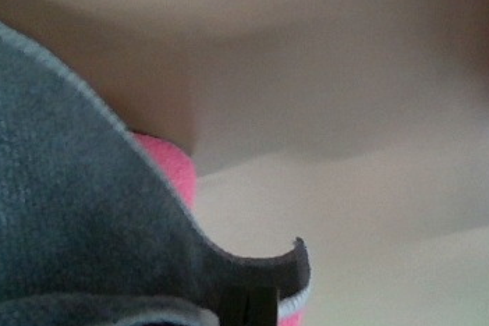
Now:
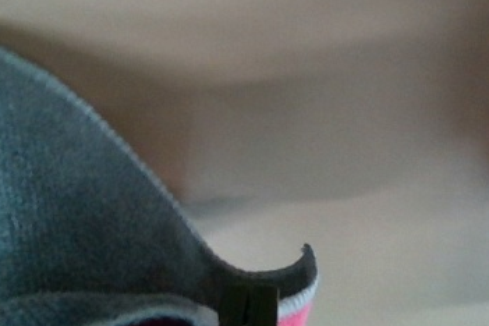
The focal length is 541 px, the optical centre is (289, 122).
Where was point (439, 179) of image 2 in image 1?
[436, 109]
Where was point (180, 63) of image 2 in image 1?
[169, 17]
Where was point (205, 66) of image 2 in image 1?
[194, 17]
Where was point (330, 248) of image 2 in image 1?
[336, 189]
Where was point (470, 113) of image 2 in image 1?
[460, 40]
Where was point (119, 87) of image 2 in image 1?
[111, 47]
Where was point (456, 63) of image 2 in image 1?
out of view
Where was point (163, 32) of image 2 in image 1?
out of view
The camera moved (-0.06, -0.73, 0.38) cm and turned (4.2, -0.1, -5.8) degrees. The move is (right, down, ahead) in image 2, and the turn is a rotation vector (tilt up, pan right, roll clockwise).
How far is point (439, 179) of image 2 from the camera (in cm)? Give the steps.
Match in image 1: (436, 109)
Lens distortion: small
Without the rotation = (436, 109) rotated by (-4.2, 0.1, 5.8) degrees = (436, 164)
Shift in y = 164 - 179 = -15 px
Pixels from centre = 164 - 122 = 42 px
Depth = (focal length * move down - pixels from centre * move ahead) / shift = (541 * (-0.73) - 42 * 0.38) / (-15) = (-394.93 - 15.96) / (-15) = -410.89 / (-15) = 27.4 cm
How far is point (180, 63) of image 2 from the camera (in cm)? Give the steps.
Match in image 1: (169, 17)
Lens distortion: small
Without the rotation = (169, 17) rotated by (-4.2, 0.1, 5.8) degrees = (181, 46)
Shift in y = 46 - 63 = -17 px
Pixels from centre = 46 - 122 = -76 px
Depth = (focal length * move down - pixels from centre * move ahead) / shift = (541 * (-0.73) - (-76) * 0.38) / (-17) = (-394.93 - (-28.88)) / (-17) = -366.05 / (-17) = 21.5 cm
